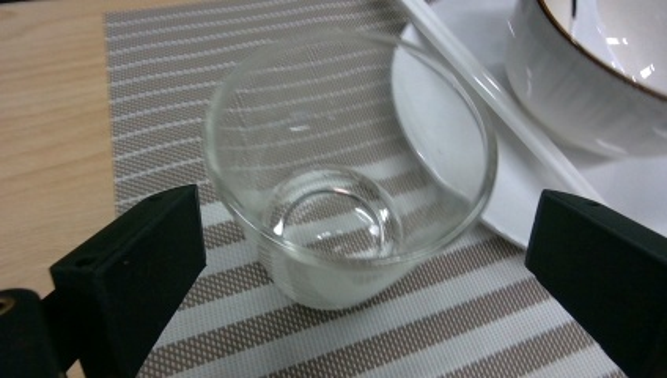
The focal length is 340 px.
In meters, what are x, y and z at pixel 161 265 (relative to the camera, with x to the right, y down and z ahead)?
(-0.037, 0.017, 0.074)

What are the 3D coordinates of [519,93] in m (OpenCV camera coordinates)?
(0.093, -0.047, 0.168)

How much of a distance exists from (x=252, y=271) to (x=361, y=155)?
81mm

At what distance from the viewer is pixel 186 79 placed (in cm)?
19.7

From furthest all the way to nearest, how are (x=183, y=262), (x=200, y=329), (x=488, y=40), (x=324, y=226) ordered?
1. (x=488, y=40)
2. (x=324, y=226)
3. (x=200, y=329)
4. (x=183, y=262)

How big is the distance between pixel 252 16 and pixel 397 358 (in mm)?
218

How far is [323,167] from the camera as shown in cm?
17.8

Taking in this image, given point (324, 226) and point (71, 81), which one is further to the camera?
point (71, 81)

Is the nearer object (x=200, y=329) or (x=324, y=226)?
(x=200, y=329)

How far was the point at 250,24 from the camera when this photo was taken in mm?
223

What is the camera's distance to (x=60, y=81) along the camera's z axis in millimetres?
191

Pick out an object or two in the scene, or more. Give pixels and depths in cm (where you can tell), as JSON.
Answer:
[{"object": "clear empty glass", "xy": [346, 180]}, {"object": "white plate", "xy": [441, 118]}, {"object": "striped placemat", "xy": [159, 87], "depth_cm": 19.4}]

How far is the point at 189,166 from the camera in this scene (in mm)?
173

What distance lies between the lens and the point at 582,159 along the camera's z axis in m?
0.185

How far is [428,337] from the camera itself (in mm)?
144

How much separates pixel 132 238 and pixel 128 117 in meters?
0.146

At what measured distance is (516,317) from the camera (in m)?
0.150

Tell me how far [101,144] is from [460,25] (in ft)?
0.729
